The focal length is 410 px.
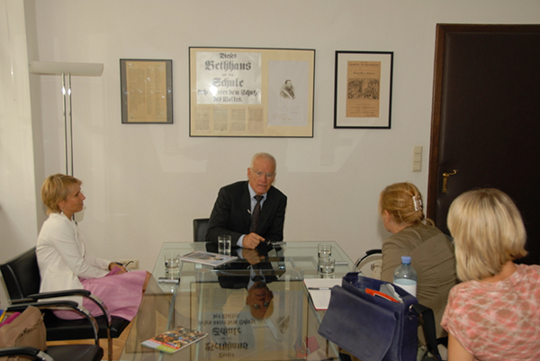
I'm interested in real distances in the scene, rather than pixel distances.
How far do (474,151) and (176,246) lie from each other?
8.88ft

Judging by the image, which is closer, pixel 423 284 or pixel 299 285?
pixel 423 284

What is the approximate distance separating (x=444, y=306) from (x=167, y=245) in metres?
1.71

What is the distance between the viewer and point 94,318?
7.09 ft

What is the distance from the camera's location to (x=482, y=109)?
3588 millimetres

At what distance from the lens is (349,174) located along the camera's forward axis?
12.0ft

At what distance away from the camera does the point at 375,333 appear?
4.09 ft

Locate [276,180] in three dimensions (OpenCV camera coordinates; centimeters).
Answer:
(6, 0, 362)

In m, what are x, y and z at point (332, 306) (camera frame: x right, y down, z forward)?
(0.22, 0.44, 1.41)

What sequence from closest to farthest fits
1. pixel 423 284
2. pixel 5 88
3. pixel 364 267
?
pixel 423 284 → pixel 5 88 → pixel 364 267

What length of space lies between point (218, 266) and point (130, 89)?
1.99m

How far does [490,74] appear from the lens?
3.56 meters

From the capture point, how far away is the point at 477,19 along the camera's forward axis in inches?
141

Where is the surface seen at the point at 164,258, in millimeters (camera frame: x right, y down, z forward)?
(-602, 446, 2314)

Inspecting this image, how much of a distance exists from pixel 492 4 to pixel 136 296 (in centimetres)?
373

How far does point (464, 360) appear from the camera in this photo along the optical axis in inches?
45.6

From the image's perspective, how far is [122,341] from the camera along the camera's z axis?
2.83 metres

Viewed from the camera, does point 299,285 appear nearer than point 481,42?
Yes

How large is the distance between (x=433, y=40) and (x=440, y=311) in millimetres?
2706

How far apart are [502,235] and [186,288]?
1339mm

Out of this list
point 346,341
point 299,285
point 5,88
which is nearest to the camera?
point 346,341

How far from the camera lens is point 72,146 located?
11.0 ft
